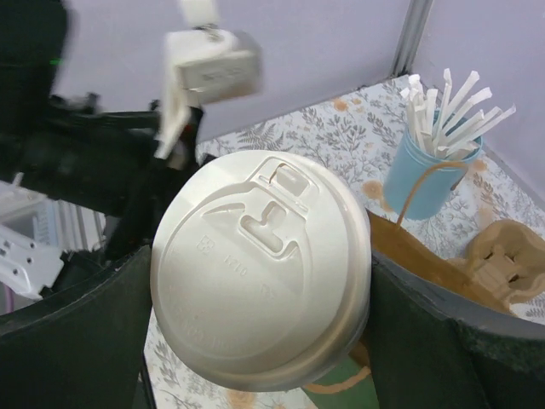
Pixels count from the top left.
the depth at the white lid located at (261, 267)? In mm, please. 123 mm.
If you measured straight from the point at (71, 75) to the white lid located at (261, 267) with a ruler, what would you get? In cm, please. 60.8 cm.
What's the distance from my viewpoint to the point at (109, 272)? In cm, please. 11.0 cm.
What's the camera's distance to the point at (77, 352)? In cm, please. 8.1 cm.
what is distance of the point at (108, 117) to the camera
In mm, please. 207 mm.
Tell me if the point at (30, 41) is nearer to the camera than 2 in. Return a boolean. False
